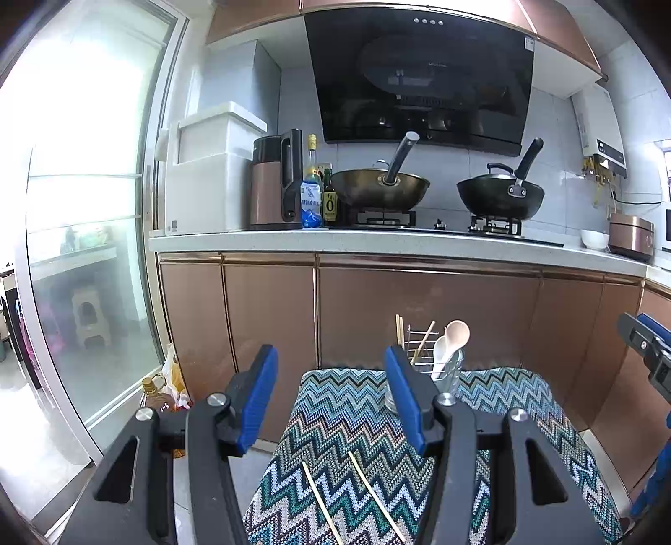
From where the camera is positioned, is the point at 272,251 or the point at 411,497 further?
the point at 272,251

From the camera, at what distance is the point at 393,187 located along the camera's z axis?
0.672 metres

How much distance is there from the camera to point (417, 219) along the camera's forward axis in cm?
105.5

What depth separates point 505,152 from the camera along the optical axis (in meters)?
0.845

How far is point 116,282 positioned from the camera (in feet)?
2.349

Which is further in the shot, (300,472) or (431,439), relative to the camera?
(300,472)

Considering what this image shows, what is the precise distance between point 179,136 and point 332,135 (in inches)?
24.81

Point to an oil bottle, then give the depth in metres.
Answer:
[157, 396], 0.673 metres

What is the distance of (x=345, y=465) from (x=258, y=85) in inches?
47.98

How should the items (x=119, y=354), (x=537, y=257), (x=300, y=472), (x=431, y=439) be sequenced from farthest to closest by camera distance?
(x=119, y=354)
(x=537, y=257)
(x=300, y=472)
(x=431, y=439)

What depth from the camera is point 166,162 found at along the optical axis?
601 millimetres

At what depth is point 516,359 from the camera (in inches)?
21.45

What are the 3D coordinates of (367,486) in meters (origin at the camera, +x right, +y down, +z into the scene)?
(0.052, 0.305, 0.295)

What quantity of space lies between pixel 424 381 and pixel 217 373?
2.658 ft

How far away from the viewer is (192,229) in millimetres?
628

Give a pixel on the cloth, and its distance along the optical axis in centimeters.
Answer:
[335, 419], 44.6 centimeters

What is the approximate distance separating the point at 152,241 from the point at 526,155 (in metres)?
1.082

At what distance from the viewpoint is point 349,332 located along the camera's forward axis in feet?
2.007

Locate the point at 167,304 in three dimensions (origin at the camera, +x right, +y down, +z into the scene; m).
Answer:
(-0.535, 0.072, 0.713)

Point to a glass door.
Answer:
(83,252)
